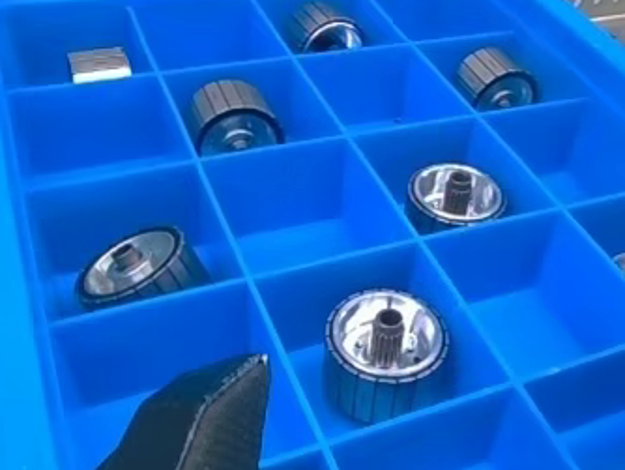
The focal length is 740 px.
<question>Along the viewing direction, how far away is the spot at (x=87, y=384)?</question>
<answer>It's 19.9 centimetres away.</answer>
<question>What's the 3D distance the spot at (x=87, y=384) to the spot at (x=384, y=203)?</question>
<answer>That's roughly 10.2 centimetres.</answer>
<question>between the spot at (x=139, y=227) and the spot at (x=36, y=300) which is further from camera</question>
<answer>Looks like the spot at (x=139, y=227).</answer>
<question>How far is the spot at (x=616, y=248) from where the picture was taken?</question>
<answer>Looks like 24.7 centimetres.</answer>
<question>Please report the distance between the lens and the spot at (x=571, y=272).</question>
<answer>Its depth is about 22.5 centimetres.</answer>
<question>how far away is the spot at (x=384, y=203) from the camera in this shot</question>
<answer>Around 23.0 centimetres.</answer>
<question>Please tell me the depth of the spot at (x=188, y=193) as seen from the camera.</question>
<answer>The depth is 23.9 centimetres.</answer>
